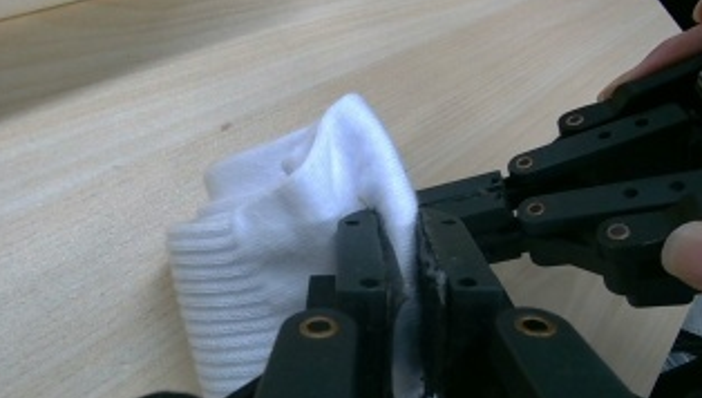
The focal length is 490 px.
1. Range to pixel (5,325) in mm? Answer in a sentence.
That's 117 mm.
2. Which is nearer in depth, pixel (544,3) or pixel (524,271)? Answer in a sentence.
Pixel (524,271) is closer.
3. Please tell me the depth of pixel (403,358) as seen from the camera. (in mm) Answer in a sentence.
It's about 88 mm away.
4. Estimate the distance from the camera to pixel (318,325). (in mm) Tell me briefly.
70 mm or so.
5. Guess how far pixel (21,215) is from the lens. (in mm) Answer in a sentence.
That's 128 mm.
6. What's the distance to pixel (164,23) from the camera position in mm? Tell me briefly.
173 mm, roughly.
7. Report the point-to-point distance between pixel (21,215) and pixel (164,23). (in mm) Tell me briefly.
83 mm or so.
8. What's the straight distance from pixel (524,271) over to pixel (403,358) in mm? Tell me briefly.
Best guess: 134 mm.
